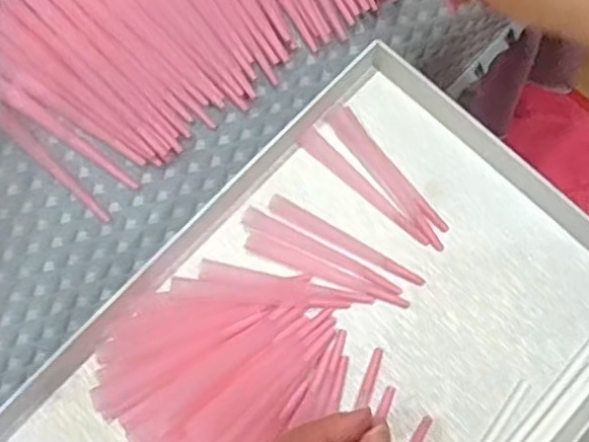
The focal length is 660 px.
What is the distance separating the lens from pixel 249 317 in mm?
404

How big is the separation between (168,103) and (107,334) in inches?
6.30

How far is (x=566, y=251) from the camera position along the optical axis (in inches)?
16.45

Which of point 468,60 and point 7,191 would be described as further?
point 468,60

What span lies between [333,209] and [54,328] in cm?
20.0

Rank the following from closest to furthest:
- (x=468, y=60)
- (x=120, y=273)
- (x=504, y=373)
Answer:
(x=504, y=373)
(x=120, y=273)
(x=468, y=60)

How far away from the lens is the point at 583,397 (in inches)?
15.58

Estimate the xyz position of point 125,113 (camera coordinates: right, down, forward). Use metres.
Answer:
(-0.115, -0.074, 0.458)

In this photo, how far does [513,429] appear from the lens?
1.296ft

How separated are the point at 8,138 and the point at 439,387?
328mm

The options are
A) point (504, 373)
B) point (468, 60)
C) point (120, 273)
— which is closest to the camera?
point (504, 373)

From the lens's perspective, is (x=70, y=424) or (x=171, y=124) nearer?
(x=70, y=424)

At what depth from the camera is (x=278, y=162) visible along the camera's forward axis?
441 millimetres

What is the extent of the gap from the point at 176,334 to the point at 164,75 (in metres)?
0.181

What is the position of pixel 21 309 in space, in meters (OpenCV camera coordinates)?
(-0.178, 0.058, 0.446)

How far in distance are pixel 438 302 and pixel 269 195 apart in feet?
0.418

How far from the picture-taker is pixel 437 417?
39.8 cm

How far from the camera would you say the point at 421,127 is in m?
0.440

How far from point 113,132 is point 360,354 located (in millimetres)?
222

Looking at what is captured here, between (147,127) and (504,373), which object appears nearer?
(504,373)

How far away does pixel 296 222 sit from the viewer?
42.5 centimetres

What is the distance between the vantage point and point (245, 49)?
1.542ft

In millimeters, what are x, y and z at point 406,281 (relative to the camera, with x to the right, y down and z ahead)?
(71, 38, 417)
